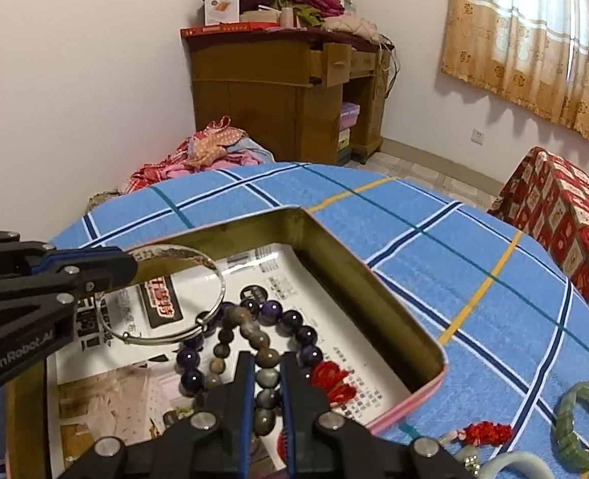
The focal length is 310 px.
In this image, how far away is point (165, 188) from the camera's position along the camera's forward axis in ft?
0.989

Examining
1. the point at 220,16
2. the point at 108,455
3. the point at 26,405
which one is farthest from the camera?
the point at 220,16

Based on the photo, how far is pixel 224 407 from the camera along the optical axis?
0.257 feet

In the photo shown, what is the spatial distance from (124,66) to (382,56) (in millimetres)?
1403

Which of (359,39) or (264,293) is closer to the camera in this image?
(264,293)

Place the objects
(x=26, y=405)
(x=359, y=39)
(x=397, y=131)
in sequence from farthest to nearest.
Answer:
(x=397, y=131), (x=359, y=39), (x=26, y=405)

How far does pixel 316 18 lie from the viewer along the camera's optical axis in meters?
1.181

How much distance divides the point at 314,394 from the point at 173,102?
4.519 ft

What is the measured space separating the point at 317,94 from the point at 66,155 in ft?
3.036

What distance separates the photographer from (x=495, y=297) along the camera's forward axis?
0.206 m

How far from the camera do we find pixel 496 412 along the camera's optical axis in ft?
0.445

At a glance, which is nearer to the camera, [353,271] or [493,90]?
[353,271]

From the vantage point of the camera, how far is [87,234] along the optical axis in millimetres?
237

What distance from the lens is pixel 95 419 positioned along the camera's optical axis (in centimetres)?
12.0

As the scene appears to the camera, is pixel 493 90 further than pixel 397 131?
No

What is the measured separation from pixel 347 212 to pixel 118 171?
3.649ft

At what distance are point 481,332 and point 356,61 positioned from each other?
1.472 m

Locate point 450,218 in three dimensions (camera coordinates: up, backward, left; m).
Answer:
(0.026, -0.289, -0.159)

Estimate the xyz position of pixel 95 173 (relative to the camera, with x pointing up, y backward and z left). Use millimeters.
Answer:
(273, -980, 734)

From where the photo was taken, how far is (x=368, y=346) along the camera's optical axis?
0.556ft

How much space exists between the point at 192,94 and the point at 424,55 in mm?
1450

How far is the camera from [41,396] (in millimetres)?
116

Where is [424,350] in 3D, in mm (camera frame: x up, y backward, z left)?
(-50, -133, -64)
